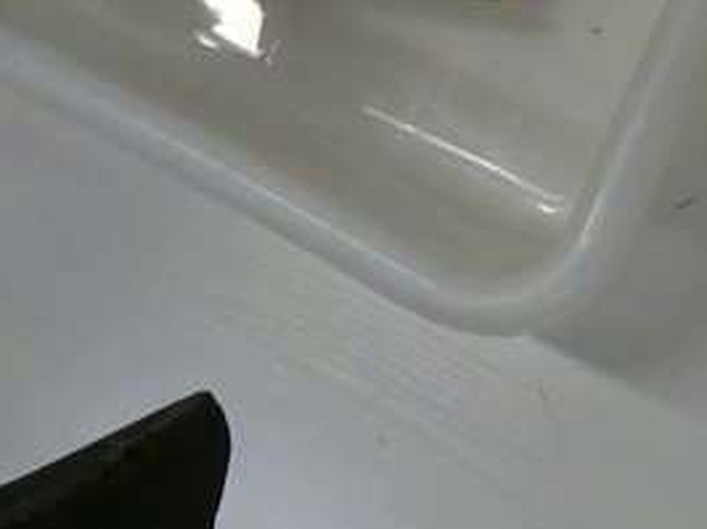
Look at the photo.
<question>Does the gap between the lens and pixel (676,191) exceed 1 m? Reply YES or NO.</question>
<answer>NO.</answer>
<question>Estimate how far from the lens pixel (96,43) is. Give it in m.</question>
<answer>0.502 m.</answer>
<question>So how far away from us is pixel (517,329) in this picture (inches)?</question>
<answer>11.7 in.</answer>
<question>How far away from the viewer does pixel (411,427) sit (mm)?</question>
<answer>437 mm.</answer>
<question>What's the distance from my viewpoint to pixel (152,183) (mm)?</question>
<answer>489 mm.</answer>
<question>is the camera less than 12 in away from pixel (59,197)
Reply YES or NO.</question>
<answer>NO.</answer>
